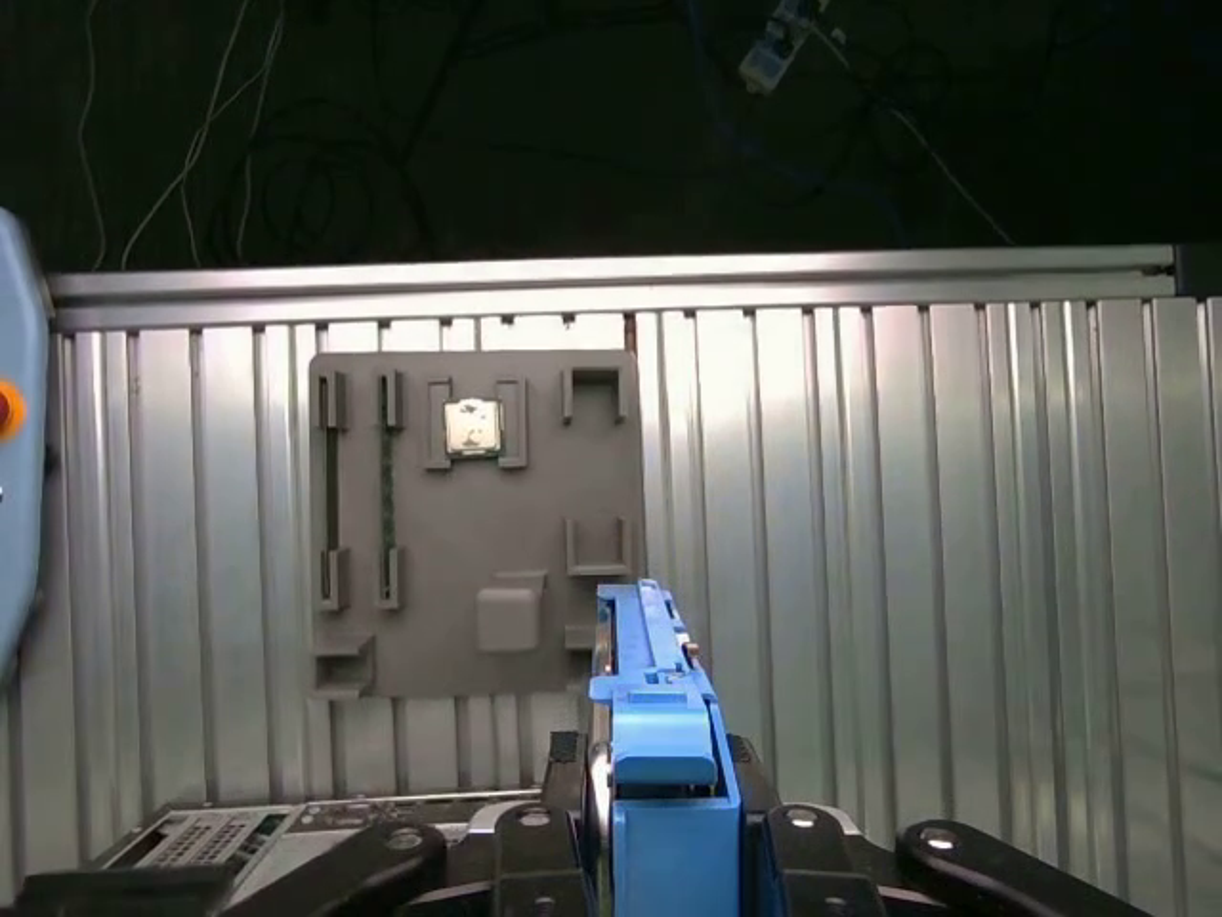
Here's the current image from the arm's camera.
Hey, how wide's the grey fixture plate? Use meters.
0.207 m

Who's closer to the camera, the ribbed table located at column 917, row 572 or the disk?
It's the disk.

